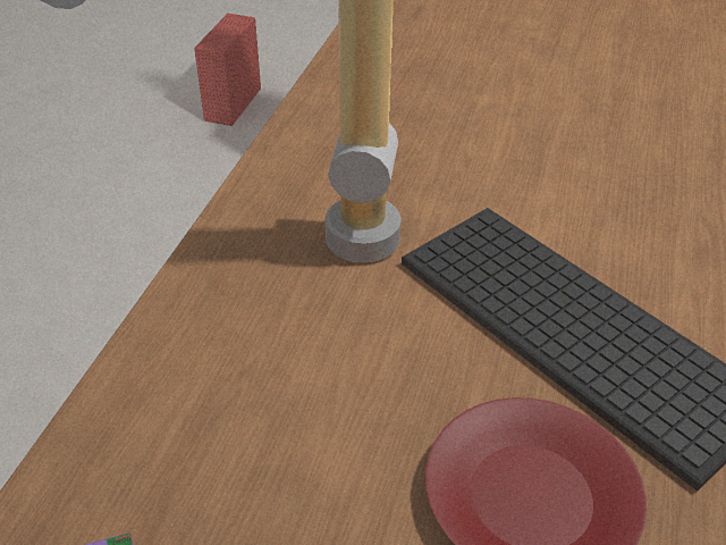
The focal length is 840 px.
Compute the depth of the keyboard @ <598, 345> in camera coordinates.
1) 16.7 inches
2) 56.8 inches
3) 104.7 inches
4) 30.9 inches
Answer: 4)
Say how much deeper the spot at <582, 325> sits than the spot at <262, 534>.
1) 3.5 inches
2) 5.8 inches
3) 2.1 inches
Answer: 2)
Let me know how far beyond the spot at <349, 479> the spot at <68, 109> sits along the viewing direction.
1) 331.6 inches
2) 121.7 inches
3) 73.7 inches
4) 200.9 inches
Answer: 3)
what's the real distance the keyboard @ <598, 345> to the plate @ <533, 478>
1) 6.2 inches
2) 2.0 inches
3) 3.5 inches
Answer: 1)
